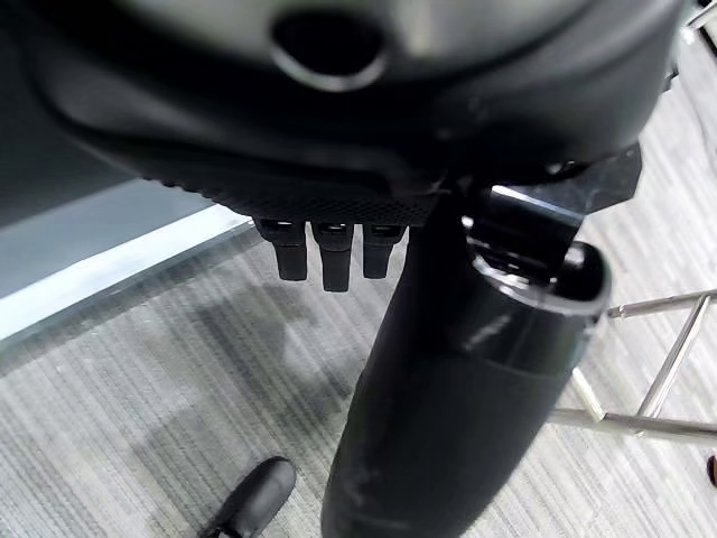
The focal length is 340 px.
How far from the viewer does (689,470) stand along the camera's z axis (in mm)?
816

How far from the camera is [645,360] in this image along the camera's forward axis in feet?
2.839

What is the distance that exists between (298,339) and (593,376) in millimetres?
684

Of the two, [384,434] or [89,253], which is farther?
[89,253]

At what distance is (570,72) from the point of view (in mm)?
43

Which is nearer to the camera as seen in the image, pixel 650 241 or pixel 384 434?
pixel 384 434

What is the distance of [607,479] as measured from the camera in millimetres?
736

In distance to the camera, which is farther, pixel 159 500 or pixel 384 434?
pixel 159 500

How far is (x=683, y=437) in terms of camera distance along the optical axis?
49.5cm

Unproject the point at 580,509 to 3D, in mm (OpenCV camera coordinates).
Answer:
(422, 465, 697)

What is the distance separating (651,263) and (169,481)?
1.245m

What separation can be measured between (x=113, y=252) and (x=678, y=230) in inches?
56.71

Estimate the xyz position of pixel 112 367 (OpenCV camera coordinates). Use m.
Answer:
(-0.391, 0.126, 0.509)

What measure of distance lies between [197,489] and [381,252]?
54.9 centimetres

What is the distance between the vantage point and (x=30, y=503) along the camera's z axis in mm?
443

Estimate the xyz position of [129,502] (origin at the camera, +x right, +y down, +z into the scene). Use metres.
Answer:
(-0.346, 0.311, 0.479)

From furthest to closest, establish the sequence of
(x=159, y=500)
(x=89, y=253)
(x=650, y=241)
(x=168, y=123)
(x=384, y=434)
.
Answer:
1. (x=650, y=241)
2. (x=159, y=500)
3. (x=89, y=253)
4. (x=384, y=434)
5. (x=168, y=123)

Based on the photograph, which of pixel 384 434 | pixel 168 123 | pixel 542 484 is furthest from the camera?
pixel 542 484

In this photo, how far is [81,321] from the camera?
1.558 feet

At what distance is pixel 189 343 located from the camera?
1.803ft

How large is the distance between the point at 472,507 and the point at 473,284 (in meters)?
0.051

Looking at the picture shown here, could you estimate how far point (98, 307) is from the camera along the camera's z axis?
1.589ft

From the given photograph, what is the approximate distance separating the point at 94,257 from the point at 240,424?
315 millimetres
